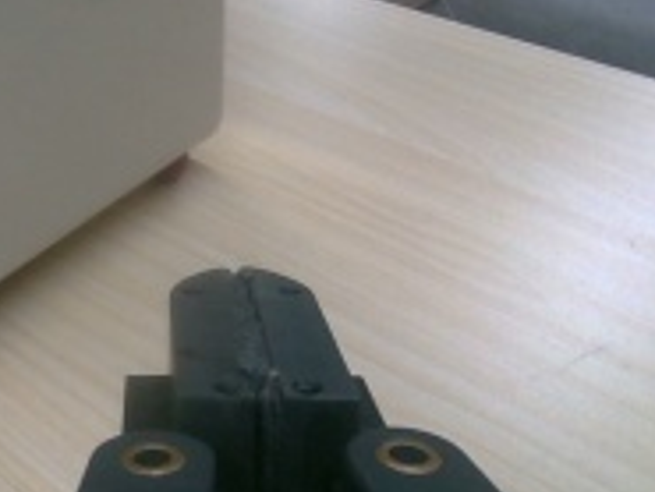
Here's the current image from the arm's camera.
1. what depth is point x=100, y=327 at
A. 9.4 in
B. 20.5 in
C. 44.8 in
A.
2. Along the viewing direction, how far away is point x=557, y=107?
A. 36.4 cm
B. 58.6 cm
A.
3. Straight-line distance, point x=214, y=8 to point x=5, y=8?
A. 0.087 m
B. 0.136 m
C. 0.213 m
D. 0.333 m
A.
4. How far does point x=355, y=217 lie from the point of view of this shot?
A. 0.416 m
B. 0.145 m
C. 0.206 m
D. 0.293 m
D.
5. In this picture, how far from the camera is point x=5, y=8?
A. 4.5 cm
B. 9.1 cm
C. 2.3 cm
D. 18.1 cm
D.
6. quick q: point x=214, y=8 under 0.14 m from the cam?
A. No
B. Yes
A.
